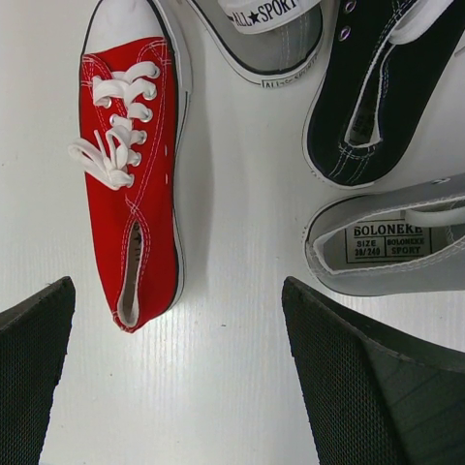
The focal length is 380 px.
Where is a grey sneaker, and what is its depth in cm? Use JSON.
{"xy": [418, 237], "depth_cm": 23.5}
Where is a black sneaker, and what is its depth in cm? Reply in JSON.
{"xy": [394, 46], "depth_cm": 20.4}
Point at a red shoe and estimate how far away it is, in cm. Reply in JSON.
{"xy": [135, 70], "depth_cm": 26.0}
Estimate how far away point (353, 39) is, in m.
0.217
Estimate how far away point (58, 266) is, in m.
0.337
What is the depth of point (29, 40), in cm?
34.2
